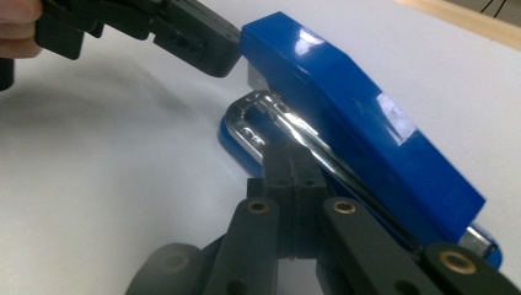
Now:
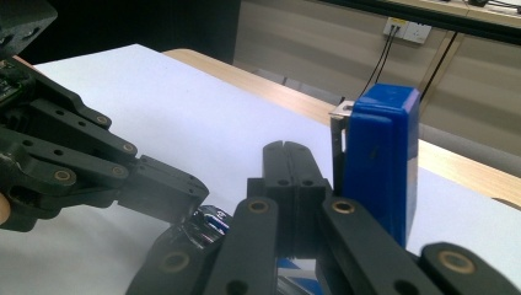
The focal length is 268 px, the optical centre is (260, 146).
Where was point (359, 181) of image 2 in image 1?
on the gripper
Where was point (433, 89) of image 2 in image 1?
out of view
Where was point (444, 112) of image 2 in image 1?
out of view
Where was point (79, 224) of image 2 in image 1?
[160, 89]
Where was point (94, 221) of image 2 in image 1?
[173, 88]
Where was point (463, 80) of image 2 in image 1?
out of view
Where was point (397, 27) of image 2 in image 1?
out of view
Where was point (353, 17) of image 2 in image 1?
out of view
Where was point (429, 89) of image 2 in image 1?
out of view
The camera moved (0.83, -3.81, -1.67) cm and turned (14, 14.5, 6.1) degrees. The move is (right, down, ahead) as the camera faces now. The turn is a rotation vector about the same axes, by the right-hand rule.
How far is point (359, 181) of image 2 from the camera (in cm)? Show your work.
In image 1: it moves with the camera, so can't triangulate
Depth by eye ≈ 7.0 cm
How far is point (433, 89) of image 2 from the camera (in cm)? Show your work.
In image 1: out of view, so can't triangulate
Depth by eye ≈ 117.7 cm
